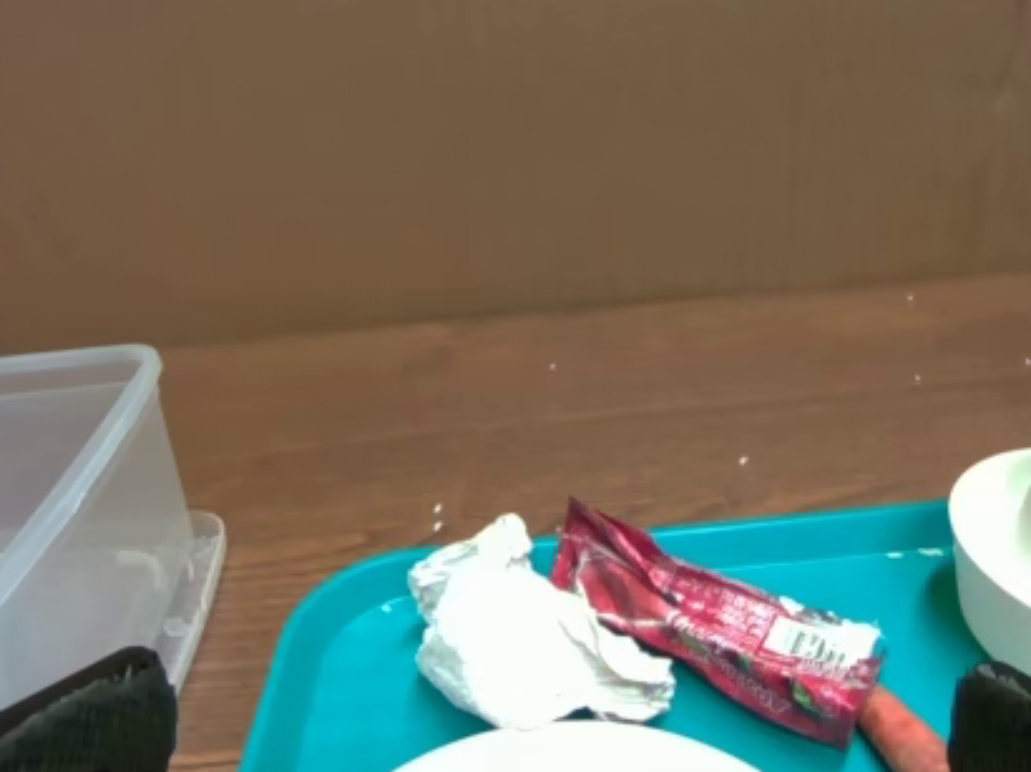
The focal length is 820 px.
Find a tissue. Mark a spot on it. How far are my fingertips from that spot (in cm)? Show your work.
Where the fingertips would meet: at (559, 694), depth ≈ 9.5 cm
Tissue: at (521, 657), depth ≈ 28.1 cm
Forward = object depth − fingertip depth = 28.1 − 9.5 = 18.6 cm
Right of the fingertips ≈ -1.5 cm
Down from the fingertips ≈ 5.3 cm
Distance = √(forward² + right² + down²) = √(18.6² + (-1.5)² + 5.3²) = 19.4 cm
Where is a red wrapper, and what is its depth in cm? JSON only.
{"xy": [760, 667], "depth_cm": 27.4}
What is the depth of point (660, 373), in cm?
51.9
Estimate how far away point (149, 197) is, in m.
0.559
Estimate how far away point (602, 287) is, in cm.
61.3
